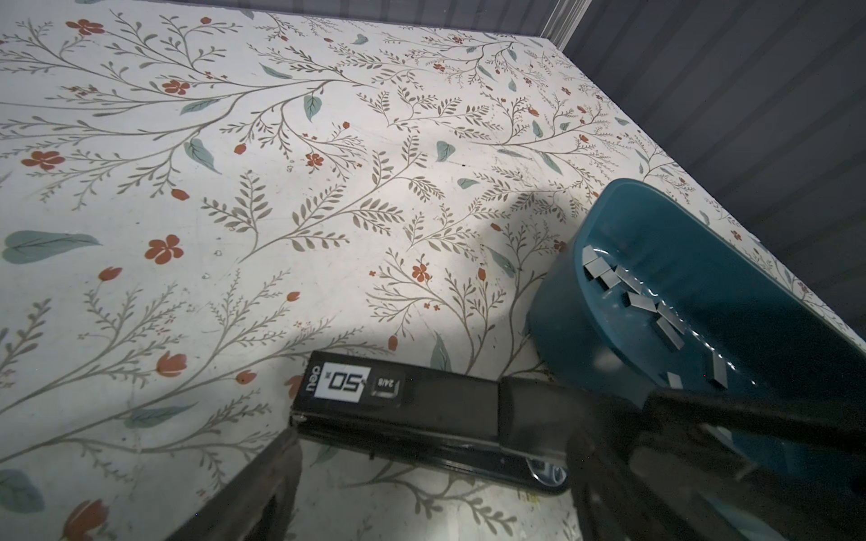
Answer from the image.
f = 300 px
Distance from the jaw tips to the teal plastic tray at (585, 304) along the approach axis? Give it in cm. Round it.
6 centimeters
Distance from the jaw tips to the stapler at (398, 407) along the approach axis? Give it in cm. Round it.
2 centimeters
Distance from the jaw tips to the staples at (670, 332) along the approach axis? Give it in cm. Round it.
14 centimeters
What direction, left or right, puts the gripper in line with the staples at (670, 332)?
right
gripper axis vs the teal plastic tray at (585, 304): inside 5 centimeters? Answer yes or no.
no
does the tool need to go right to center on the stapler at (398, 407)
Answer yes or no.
no
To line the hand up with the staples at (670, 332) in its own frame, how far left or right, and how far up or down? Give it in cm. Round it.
right 20 centimeters / down 7 centimeters
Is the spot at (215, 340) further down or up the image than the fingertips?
up
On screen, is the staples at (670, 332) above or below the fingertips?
above
